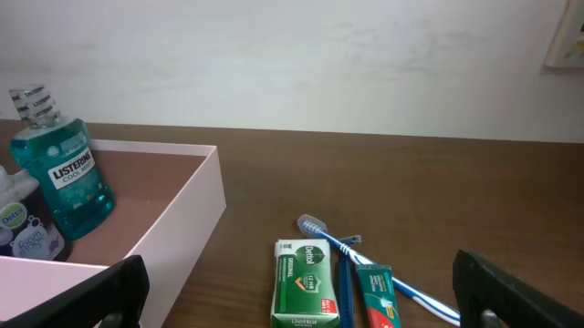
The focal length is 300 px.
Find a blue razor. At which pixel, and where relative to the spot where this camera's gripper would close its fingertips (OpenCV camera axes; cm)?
(345,272), offset (5.5, 7.2, 19.3)

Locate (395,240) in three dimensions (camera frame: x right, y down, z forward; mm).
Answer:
(123, 91, 343)

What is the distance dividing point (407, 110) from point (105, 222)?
544 mm

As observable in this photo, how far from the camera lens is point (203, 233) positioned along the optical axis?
1.105 ft

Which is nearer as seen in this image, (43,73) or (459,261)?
(459,261)

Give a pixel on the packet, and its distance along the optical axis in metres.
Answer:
(306, 282), 0.256 metres

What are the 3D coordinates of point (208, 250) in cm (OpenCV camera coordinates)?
(-9.2, 9.9, 33.6)

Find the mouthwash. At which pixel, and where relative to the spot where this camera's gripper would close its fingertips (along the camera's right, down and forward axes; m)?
(59, 169), offset (-0.247, -0.028, 0.221)

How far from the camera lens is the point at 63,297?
2.64 inches

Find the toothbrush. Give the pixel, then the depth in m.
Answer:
(366, 260), 0.298 m

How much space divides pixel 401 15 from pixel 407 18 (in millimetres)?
12

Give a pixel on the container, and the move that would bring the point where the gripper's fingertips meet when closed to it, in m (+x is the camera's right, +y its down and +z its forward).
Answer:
(197, 210), offset (-0.097, 0.015, 0.220)

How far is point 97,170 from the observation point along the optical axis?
1.199ft

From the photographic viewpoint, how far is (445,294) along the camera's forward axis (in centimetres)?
28.0

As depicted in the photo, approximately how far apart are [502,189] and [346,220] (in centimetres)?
25.3

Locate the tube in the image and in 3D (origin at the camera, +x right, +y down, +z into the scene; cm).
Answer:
(376, 296), at (7.6, 11.6, 25.6)

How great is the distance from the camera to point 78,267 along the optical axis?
0.20 m

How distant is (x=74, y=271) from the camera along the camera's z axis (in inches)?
7.77

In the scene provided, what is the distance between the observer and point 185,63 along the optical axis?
1.967 ft

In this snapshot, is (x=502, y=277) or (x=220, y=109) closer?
(x=502, y=277)

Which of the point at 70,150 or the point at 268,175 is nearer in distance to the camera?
the point at 70,150

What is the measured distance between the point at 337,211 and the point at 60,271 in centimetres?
29.2

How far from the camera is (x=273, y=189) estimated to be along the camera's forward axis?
444mm
